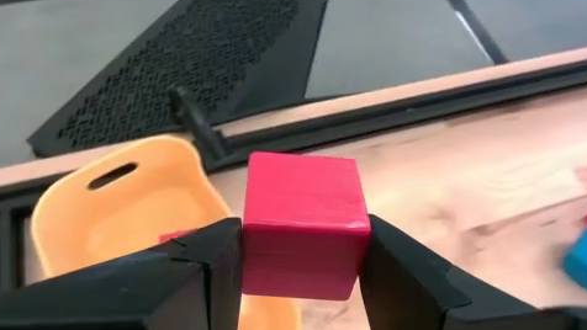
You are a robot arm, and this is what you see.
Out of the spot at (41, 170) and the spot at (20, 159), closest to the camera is the spot at (41, 170).
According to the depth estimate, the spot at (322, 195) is 4 inches from the camera.
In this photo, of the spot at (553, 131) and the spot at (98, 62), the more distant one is the spot at (98, 62).
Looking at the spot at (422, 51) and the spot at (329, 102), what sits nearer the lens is the spot at (329, 102).
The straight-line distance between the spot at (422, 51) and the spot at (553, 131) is 53 inches.
